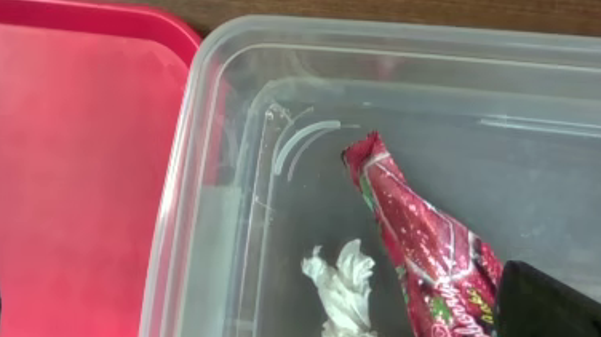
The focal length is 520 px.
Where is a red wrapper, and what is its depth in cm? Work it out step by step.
Position in the image: (448, 264)
Endpoints: (398, 274), (483, 241)
Size in pixels = √((483 - 398)² + (274 - 241)²) = 91 px
Actual size ≈ 3.8 cm
Distance = focal length · actual size / size in pixels = 520 · 3.8 / 91 = 21.7 cm
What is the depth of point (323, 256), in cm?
23.6
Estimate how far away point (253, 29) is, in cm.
15.4
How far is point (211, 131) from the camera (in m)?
0.158
